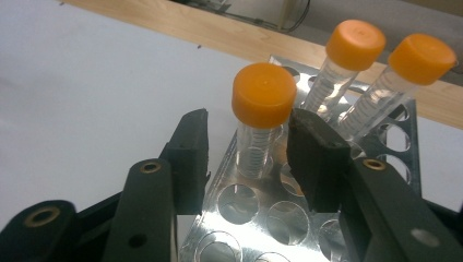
Give the orange-capped tube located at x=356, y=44's coordinates in the camera frame, in millimeters, with axes x right, y up, z backward.
(50, 35, -94)

